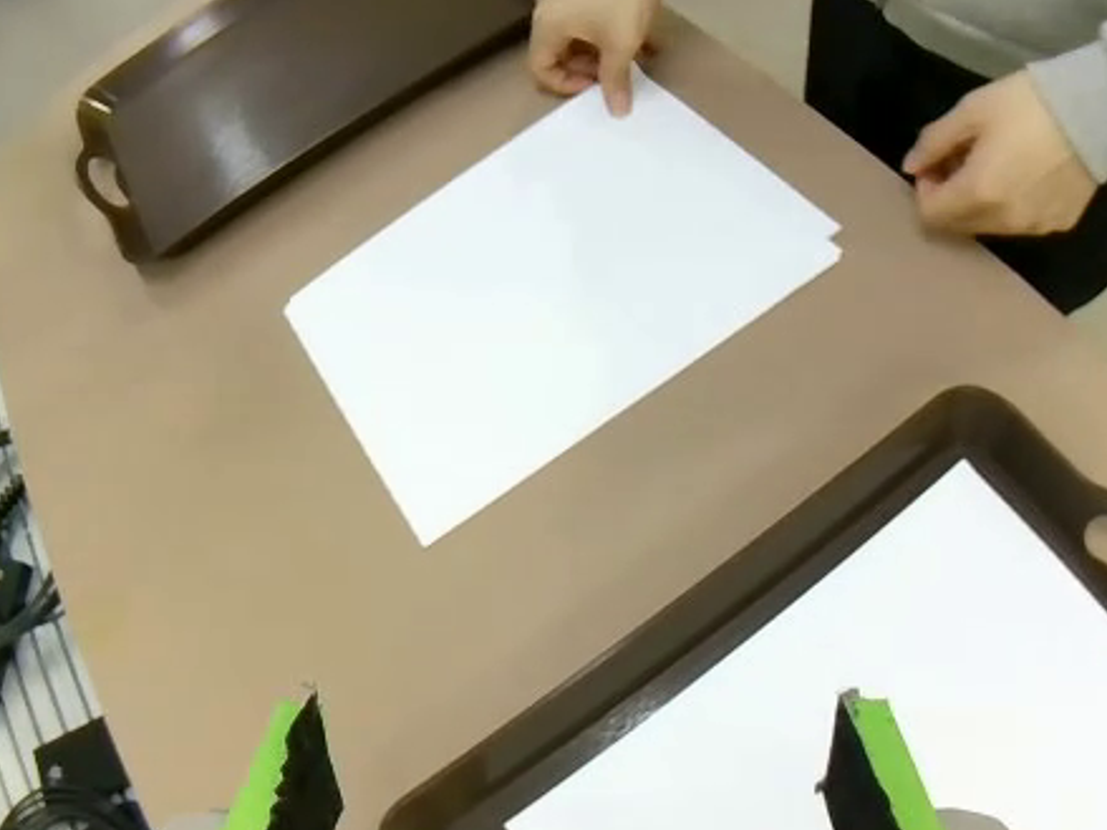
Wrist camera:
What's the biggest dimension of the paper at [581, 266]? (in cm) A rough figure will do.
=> Around 30 cm
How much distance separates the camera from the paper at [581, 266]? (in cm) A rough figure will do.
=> Around 55 cm
